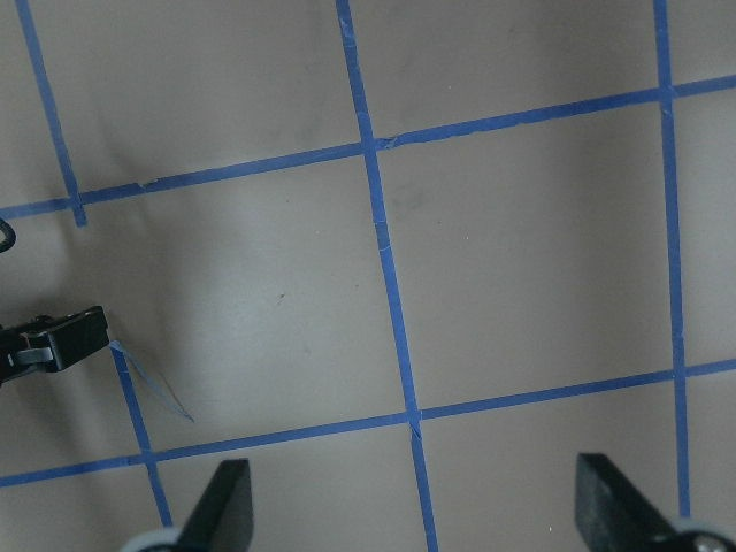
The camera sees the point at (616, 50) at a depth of 41.4cm.
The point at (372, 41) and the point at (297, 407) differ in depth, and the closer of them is the point at (372, 41).
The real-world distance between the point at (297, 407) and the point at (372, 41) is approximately 31.6cm.
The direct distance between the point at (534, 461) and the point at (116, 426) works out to 38.5cm.
